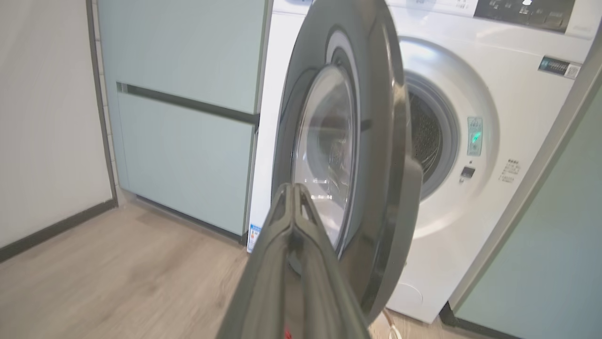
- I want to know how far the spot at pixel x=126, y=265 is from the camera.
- Around 706 mm
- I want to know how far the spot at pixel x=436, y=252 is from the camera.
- Around 566 mm
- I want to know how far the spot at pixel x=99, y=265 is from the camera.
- Around 687 mm
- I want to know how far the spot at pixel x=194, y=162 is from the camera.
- Around 741 mm
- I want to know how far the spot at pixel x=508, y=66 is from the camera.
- Around 398 mm
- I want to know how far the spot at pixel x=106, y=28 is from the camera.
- Around 674 mm
